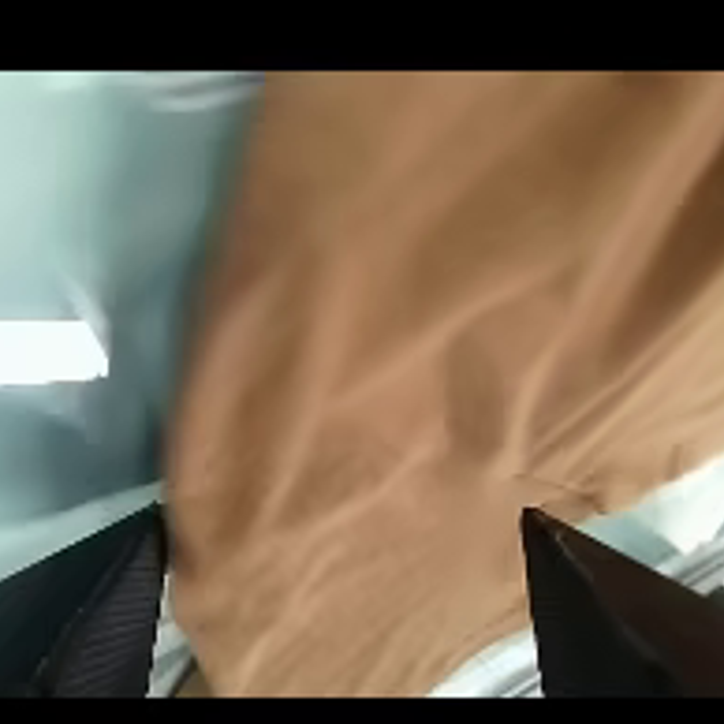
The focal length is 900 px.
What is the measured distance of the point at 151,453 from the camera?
16.8 cm

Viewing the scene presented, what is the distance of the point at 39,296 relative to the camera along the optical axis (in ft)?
0.432

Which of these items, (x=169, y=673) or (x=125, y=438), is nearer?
(x=125, y=438)

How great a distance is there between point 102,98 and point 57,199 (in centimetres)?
1.5

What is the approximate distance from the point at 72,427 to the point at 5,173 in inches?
1.92

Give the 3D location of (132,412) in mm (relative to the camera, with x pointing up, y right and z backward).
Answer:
(-9, -41, -158)

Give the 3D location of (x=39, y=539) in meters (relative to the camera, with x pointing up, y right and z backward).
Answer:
(-0.032, -0.059, -0.161)

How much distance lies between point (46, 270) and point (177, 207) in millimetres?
22

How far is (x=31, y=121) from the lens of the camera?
0.116 m

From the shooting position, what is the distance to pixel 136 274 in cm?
14.1

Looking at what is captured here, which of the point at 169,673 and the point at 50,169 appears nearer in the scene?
the point at 50,169

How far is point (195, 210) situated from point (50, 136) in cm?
2.8

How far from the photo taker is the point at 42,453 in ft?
0.491

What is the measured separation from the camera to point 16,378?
138 mm

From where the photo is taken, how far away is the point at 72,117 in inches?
4.69

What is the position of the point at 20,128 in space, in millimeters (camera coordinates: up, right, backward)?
(30, -44, -115)

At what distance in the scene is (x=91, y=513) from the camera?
167 millimetres

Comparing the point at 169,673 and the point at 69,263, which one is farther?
the point at 169,673

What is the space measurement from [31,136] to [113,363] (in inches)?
1.70

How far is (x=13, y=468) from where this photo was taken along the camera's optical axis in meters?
0.147
